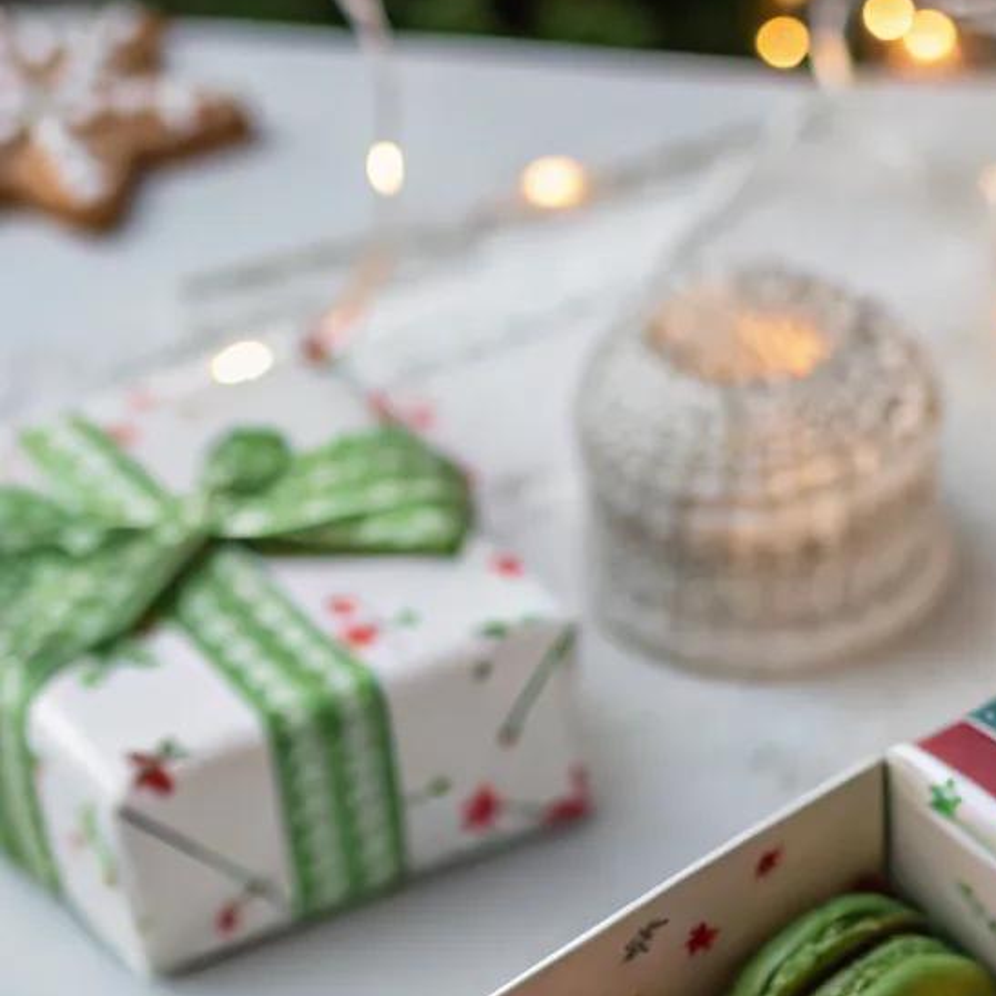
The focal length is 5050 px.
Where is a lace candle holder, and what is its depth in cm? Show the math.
Position in the image: (762, 472)
Edges: (731, 272), (794, 670)
Size in the image = √((794 − 731)² + (670 − 272)²) = 403 px
Real size ≈ 6.4 cm
Distance from the camera = focal length × real size ÷ size in the image = 5050 × 6.4 ÷ 403 = 80.2 cm
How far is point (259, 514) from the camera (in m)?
0.779
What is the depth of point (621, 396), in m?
0.791
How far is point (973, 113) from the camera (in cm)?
92.6
